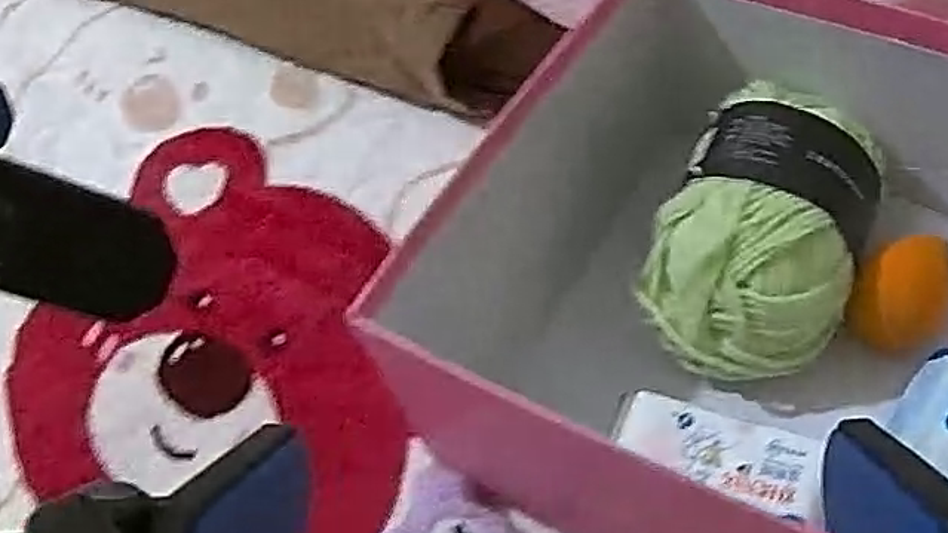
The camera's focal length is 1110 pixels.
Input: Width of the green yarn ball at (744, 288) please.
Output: approximately 0.076 meters
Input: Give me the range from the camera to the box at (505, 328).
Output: approximately 0.438 meters
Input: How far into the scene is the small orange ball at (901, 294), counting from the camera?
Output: approximately 0.402 meters
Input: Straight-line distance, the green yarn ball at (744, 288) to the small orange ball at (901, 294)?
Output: approximately 0.066 meters
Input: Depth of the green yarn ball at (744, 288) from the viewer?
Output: approximately 0.386 meters
